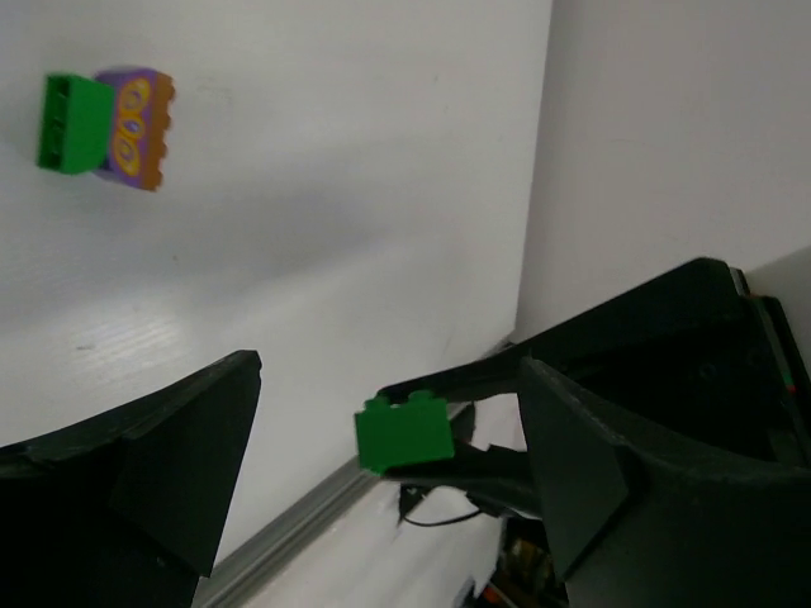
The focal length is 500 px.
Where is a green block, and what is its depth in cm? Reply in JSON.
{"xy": [80, 104], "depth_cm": 23.8}
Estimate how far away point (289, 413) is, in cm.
46.1
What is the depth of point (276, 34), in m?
0.35
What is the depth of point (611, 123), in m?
0.73
